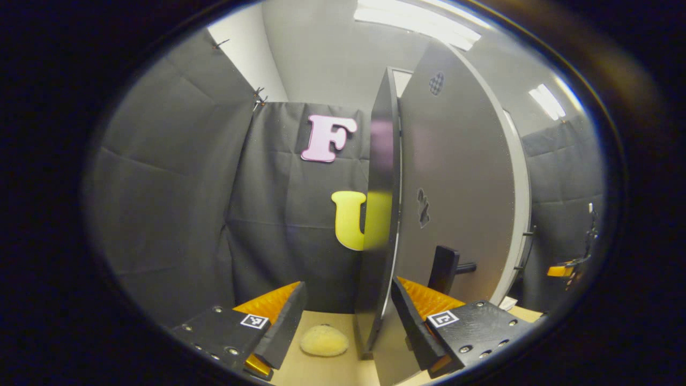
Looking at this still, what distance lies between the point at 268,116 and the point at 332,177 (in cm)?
60.4

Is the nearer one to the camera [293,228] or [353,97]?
[293,228]

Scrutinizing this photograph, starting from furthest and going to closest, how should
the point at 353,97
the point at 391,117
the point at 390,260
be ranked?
the point at 353,97, the point at 391,117, the point at 390,260

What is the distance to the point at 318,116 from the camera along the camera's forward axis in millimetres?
935

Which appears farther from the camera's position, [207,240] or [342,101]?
[342,101]

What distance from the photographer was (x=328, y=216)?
0.812m

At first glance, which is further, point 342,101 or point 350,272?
point 342,101

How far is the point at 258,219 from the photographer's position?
733 mm

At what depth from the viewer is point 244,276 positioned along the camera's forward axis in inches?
26.02

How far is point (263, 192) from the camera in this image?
2.527 feet

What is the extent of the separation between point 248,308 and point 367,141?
100.8cm

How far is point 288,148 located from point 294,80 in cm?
216.3

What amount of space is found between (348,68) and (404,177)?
2403 millimetres

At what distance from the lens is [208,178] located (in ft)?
1.865

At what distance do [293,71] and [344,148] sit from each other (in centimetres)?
212.6

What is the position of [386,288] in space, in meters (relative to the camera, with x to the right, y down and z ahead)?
(0.088, 0.216, 0.295)

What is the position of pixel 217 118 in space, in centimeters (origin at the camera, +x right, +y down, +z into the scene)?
(-59.4, -41.2, 56.9)

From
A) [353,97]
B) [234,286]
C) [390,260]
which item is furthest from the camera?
[353,97]

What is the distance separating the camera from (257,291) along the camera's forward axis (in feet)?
2.171

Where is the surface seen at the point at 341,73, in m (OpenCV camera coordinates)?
(-0.018, -1.969, 1.859)

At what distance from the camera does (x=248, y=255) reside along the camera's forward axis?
0.686 meters

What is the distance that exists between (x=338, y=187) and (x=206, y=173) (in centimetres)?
64.1

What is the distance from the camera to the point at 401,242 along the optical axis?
0.992 feet
